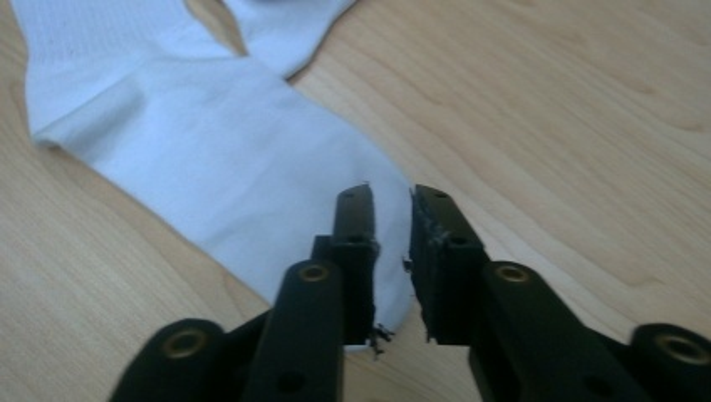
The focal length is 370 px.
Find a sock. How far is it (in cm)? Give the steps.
Pixel: (181, 118)
Edge pixels: (166, 220), (271, 67)
Size in the image = sqrt((271 - 166)**2 + (220 - 67)**2) = 186 px
Physical size ~ 8.4 cm
Distance from the camera = focal length * physical size / size in the image = 370 * 8.4 / 186 = 16.7 cm
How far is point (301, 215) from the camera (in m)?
0.160
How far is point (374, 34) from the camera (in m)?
0.192
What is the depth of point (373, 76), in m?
0.185
